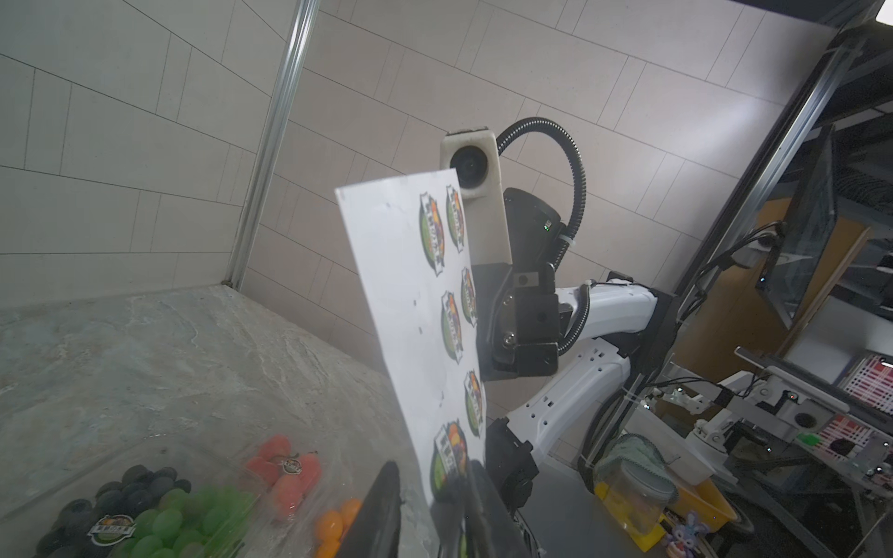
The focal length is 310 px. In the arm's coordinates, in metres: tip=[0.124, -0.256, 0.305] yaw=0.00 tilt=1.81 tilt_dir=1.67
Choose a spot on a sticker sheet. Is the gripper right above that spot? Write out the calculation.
Sticker sheet: at (404, 214)
Where the gripper would land: (433, 469)
Error right in the picture ≈ -0.034 m
Error up in the picture ≈ -0.002 m
Picture right, in the arm's axes = (cos(yaw), sin(yaw)) = (cos(0.00), sin(0.00)) = (1.000, 0.000)
Picture up, in the arm's axes = (-sin(yaw), cos(yaw)) = (0.000, 1.000)
Move = error right × picture right + error up × picture up = -0.034 × (1.000, 0.000) + (-0.002) × (0.000, 1.000) = (-0.034, -0.002) m
Target = tip + move = (0.124, -0.256) + (-0.034, -0.002) = (0.090, -0.258) m
Length of the move = √((-0.034)² + (-0.002)²) = 0.034 m
Lined up (within 0.02 m)? 0.034 ≥ 0.02, so no
